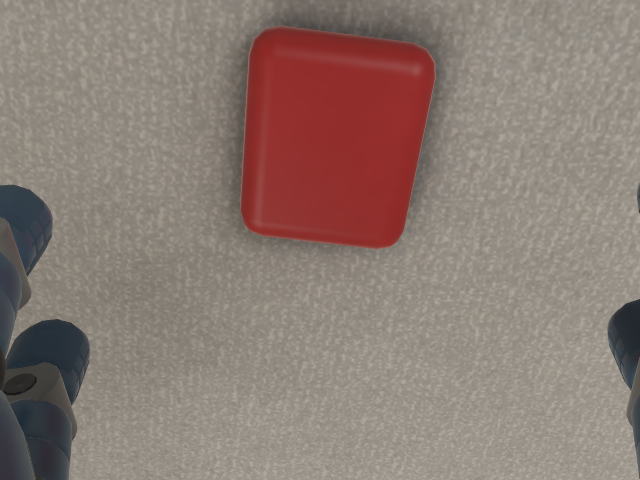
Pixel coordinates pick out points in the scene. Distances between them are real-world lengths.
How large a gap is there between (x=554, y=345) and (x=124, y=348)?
0.755 feet

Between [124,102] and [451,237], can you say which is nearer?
[124,102]

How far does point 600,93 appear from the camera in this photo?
23.6 cm

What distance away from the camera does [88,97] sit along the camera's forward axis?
241 millimetres

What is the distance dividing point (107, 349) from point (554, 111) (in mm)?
253

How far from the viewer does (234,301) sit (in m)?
0.286

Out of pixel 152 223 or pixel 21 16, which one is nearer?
pixel 21 16

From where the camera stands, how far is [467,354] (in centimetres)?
29.8

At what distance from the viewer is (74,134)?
0.816 ft

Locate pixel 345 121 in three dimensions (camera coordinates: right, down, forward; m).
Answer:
(0.010, -0.047, 0.220)

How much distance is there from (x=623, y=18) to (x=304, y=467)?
0.287 meters

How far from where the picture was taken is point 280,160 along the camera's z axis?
8.95 inches

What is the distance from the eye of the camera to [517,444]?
32.7 cm

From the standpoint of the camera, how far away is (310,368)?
0.305 m

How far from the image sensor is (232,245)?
27.2 cm

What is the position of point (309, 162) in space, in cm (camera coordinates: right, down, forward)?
(-0.4, -3.2, 22.8)

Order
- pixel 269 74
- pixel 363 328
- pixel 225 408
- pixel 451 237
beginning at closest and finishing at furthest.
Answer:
pixel 269 74 → pixel 451 237 → pixel 363 328 → pixel 225 408

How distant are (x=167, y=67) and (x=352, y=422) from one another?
215 millimetres

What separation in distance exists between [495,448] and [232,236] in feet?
0.659

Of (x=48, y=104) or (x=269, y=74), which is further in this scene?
(x=48, y=104)

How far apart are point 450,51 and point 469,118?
0.098 ft

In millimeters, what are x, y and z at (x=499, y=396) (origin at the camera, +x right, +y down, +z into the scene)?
(100, 87, 311)

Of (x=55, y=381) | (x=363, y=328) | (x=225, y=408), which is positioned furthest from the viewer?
(x=225, y=408)
